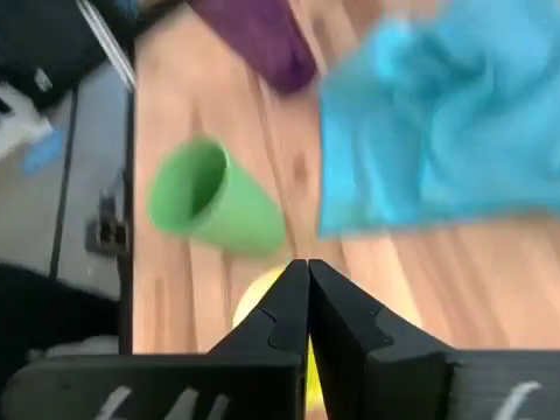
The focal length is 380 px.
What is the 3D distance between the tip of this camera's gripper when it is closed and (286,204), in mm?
292

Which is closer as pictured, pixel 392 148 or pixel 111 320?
pixel 392 148

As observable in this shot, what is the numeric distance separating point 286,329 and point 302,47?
0.403m

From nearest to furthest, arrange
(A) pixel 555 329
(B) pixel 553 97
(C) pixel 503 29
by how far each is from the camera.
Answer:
(A) pixel 555 329
(B) pixel 553 97
(C) pixel 503 29

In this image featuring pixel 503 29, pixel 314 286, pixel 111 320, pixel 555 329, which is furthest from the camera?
pixel 111 320

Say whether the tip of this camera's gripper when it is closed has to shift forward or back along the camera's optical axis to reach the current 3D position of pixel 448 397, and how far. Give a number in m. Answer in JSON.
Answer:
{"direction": "back", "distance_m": 0.072}

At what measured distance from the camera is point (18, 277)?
0.870m

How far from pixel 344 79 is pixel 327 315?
345 mm

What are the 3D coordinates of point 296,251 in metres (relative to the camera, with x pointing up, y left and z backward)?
(-0.041, -0.017, -0.373)

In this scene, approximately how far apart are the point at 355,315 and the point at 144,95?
0.640 meters

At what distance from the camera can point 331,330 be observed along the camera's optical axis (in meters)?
0.077

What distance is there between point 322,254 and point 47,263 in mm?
2120

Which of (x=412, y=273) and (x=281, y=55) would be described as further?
(x=281, y=55)

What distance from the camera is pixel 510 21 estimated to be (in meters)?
0.324

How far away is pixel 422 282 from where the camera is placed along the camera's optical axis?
30.6cm

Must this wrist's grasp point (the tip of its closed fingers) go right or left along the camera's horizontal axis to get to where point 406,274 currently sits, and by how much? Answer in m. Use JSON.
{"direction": "right", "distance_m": 0.096}

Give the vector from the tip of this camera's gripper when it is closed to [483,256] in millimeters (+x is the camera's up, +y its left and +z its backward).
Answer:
(-17, -148, -182)

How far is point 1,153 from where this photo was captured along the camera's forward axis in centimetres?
284.9

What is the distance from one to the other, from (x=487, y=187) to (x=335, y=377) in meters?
0.275

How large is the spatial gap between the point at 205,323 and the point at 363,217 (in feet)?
0.643

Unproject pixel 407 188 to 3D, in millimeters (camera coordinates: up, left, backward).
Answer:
(19, -113, -336)

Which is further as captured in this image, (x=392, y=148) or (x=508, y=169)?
(x=392, y=148)

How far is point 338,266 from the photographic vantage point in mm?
346

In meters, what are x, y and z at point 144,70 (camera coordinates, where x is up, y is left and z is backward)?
(0.244, 0.238, -0.655)

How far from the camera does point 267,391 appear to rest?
1.36 inches

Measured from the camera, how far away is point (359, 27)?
44.4 cm

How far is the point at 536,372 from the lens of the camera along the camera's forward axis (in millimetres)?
35
